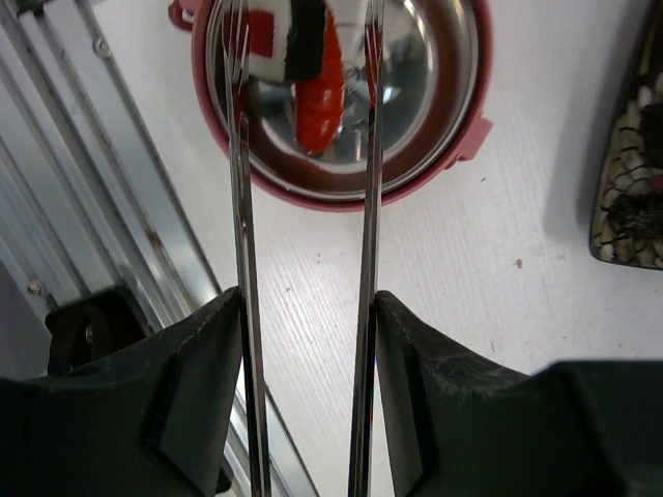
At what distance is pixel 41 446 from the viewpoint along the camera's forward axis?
0.047 metres

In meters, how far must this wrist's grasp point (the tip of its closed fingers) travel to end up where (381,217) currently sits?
0.144

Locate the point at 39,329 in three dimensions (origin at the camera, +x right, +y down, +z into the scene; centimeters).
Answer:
(-22.4, 6.1, 31.7)

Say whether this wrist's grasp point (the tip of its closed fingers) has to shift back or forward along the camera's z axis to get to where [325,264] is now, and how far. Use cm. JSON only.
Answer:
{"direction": "forward", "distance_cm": 14.3}

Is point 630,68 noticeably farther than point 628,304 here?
No

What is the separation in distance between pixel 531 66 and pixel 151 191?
0.266 meters

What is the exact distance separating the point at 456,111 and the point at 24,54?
0.277 meters

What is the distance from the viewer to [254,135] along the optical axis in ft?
0.813

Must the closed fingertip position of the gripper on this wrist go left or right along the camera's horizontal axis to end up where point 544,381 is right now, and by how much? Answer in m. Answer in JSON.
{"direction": "right", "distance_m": 0.026}

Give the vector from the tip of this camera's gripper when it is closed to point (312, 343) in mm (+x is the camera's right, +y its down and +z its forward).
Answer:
(-3, 53, 162)

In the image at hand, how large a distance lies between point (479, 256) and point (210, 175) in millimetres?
195

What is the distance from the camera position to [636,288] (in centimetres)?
28.9

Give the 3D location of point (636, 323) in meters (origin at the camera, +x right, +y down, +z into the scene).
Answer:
(0.231, 0.052, 0.296)

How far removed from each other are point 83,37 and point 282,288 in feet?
0.701

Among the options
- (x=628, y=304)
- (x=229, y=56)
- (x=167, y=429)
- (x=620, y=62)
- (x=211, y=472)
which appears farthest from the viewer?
(x=628, y=304)

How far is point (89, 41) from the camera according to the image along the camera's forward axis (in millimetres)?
265

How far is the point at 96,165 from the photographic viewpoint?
28.7 centimetres

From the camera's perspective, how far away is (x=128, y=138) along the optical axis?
28.1 centimetres

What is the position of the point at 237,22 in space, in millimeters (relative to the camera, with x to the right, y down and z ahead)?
(-42, -111, 194)

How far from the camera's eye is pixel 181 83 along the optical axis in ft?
0.854

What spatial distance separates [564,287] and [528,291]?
0.025 metres

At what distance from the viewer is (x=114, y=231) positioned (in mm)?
298

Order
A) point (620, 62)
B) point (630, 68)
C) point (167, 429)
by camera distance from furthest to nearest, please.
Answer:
point (620, 62) → point (630, 68) → point (167, 429)

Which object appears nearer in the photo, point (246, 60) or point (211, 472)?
point (211, 472)

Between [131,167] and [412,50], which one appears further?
[131,167]

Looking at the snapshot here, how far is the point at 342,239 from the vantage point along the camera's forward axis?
0.939 ft

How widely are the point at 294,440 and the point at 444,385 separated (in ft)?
1.023
